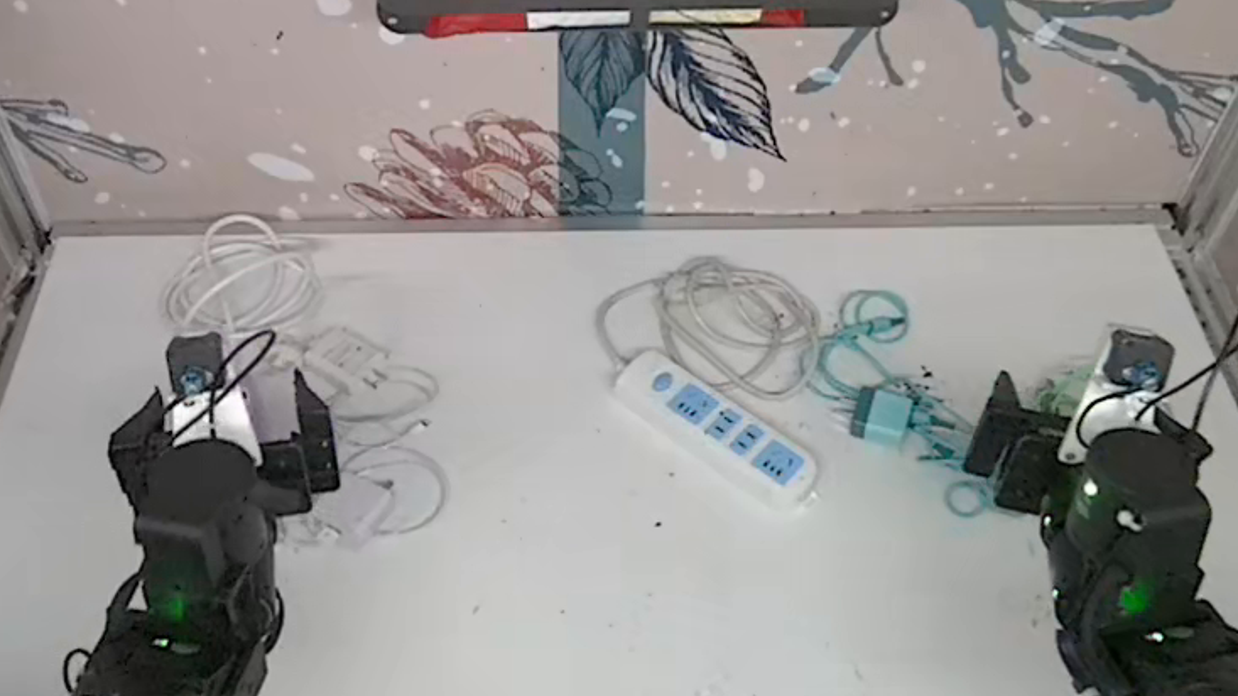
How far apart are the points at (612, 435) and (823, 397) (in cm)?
19.6
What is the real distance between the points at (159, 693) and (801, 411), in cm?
64.7
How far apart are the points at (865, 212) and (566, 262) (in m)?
0.33
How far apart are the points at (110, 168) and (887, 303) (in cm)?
78.5
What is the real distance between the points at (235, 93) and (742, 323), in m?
0.53
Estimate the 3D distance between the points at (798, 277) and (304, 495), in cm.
61.1
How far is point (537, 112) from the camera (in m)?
1.22
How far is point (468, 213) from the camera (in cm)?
128.4
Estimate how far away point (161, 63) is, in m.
1.13
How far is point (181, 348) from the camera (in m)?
0.74
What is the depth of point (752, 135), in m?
1.24
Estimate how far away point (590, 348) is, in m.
1.15
